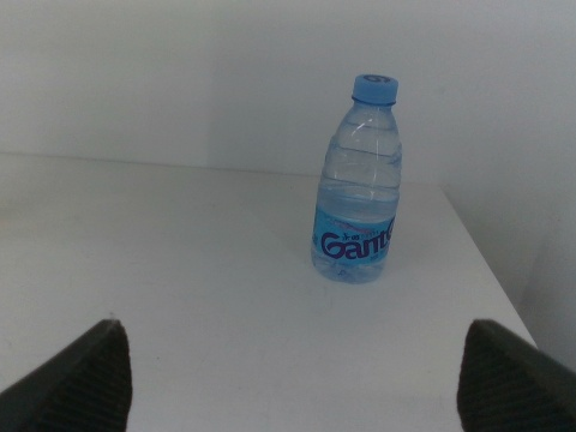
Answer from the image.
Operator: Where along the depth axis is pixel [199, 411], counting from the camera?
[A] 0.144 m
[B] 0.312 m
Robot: B
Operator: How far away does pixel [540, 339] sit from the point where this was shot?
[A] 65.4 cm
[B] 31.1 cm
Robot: A
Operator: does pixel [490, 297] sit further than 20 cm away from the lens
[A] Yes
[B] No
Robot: A
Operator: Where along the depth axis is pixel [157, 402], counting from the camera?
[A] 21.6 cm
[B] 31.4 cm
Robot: B
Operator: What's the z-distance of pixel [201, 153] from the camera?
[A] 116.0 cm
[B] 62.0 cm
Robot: B
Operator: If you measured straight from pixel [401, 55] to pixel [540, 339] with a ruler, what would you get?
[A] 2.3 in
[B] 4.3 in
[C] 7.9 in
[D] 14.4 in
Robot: D
